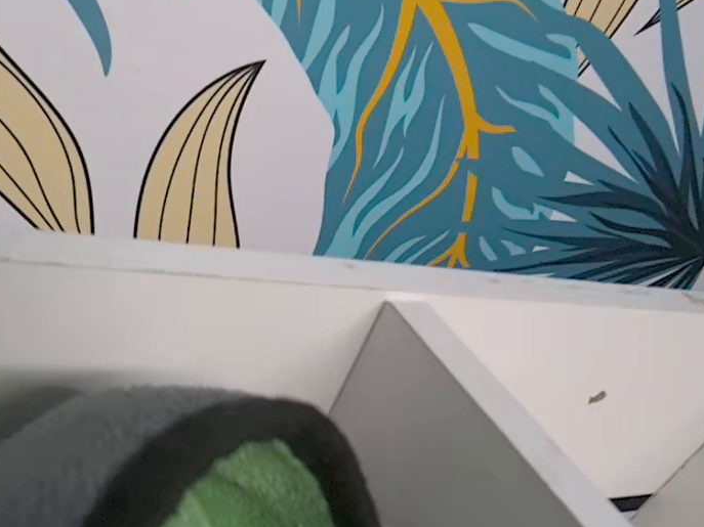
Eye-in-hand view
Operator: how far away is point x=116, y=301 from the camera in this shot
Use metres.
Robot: 0.128 m
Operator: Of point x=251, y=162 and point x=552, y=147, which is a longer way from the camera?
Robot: Point x=552, y=147
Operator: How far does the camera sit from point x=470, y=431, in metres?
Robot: 0.144 m
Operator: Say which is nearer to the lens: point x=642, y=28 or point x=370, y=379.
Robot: Point x=370, y=379
